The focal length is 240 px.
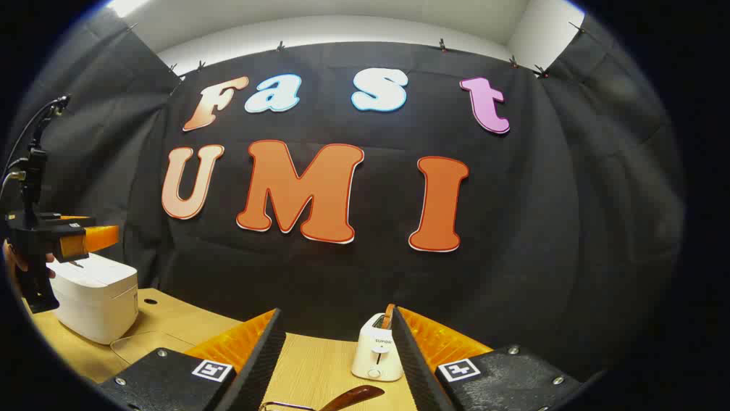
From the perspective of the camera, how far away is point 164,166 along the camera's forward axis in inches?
26.81

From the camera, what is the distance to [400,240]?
616 millimetres

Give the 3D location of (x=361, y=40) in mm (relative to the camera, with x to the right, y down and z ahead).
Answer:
(13, -874, 830)

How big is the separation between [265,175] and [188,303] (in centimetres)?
59.5

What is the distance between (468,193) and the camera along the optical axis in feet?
2.075

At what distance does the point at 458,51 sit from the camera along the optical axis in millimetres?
759

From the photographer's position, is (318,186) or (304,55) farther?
(304,55)

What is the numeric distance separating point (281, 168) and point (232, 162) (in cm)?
18.8

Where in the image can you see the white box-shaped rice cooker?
(95, 296)

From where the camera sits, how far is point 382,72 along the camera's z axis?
72.0cm

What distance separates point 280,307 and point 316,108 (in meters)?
0.716

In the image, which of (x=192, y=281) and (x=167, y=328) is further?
(x=192, y=281)

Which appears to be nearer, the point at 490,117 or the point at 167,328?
the point at 167,328

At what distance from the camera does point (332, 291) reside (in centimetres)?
59.9

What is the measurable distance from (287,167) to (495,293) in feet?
2.443

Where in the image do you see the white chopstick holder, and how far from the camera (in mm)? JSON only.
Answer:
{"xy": [379, 354], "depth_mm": 383}

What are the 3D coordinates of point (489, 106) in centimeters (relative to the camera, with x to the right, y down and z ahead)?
(45.5, -39.3, 67.8)

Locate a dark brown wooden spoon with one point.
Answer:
(351, 396)

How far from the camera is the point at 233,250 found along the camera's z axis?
1.950ft

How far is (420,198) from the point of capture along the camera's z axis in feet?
2.063
